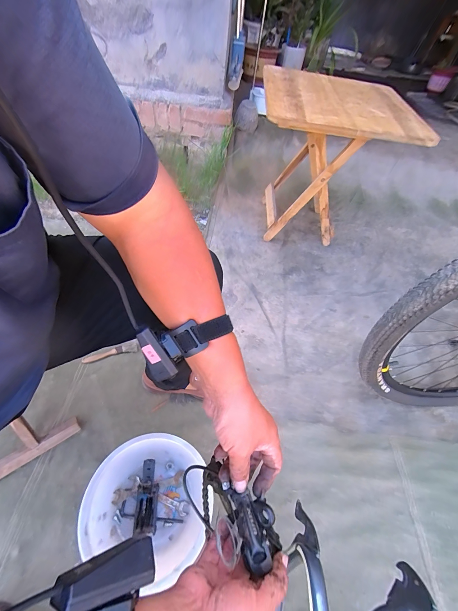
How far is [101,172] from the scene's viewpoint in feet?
0.62

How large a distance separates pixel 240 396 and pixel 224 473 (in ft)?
0.38

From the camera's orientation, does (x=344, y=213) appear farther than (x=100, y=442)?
Yes

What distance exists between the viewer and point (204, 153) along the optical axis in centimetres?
142.1

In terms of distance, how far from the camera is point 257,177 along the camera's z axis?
4.609 ft

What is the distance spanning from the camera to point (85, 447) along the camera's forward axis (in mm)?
618

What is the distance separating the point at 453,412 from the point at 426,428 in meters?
0.10

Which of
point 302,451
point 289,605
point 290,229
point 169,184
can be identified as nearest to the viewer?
point 169,184

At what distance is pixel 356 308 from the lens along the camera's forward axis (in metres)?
0.94

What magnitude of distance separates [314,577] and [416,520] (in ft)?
1.66

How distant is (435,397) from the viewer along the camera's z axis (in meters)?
0.71

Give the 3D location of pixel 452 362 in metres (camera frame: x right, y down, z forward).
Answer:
(0.552, 0.140, 0.624)

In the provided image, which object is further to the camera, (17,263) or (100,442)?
(100,442)

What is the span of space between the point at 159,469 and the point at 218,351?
49.0 centimetres

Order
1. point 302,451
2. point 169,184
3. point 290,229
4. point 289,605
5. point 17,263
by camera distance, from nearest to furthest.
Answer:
point 17,263 < point 169,184 < point 289,605 < point 302,451 < point 290,229

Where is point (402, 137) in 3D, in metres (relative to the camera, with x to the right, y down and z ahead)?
(0.458, -0.444, 0.669)

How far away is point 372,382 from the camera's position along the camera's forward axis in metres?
0.61

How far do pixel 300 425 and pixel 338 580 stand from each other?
0.30m

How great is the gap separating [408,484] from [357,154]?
4.662 ft

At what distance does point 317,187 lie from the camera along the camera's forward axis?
0.91 meters

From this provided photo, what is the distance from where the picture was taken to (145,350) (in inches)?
11.46

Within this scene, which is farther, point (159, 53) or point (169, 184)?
point (159, 53)

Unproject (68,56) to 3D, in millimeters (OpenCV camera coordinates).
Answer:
(-89, -137, 140)
